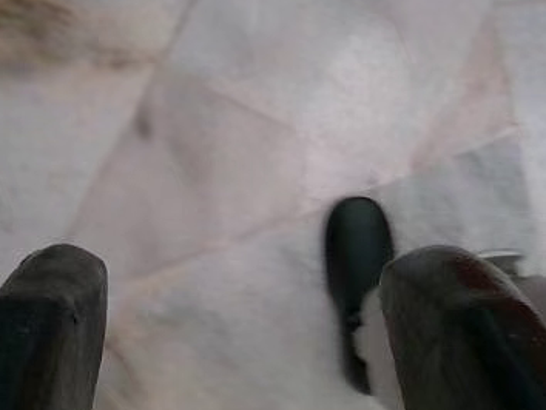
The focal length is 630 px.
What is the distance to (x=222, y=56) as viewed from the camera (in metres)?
0.639

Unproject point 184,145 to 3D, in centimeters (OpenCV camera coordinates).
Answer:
(-9.2, -6.1, 63.8)

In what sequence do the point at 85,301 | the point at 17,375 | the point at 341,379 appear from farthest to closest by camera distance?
1. the point at 341,379
2. the point at 85,301
3. the point at 17,375

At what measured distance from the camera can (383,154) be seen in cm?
63.5

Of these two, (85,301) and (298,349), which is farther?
(298,349)

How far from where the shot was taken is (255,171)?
0.636m

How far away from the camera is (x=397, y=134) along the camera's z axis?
636mm

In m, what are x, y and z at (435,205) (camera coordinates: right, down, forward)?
(0.158, 0.002, 0.635)

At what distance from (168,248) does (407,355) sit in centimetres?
55.7

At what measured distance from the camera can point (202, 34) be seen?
0.640 metres

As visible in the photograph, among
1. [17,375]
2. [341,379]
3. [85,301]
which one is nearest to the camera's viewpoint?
[17,375]

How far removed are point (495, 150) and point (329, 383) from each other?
282 mm

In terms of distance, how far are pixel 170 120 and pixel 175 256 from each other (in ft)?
0.458

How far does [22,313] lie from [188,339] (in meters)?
0.584

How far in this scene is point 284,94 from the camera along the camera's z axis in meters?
0.637

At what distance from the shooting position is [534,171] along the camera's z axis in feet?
2.089

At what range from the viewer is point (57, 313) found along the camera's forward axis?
0.070 m

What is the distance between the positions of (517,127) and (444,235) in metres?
0.125

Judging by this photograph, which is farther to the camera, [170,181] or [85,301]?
[170,181]

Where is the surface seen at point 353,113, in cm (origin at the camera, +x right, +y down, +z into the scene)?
(7.8, -9.0, 63.6)

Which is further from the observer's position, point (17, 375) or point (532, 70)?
point (532, 70)

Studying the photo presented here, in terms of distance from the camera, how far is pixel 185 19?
64.1cm

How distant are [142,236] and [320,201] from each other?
185 mm
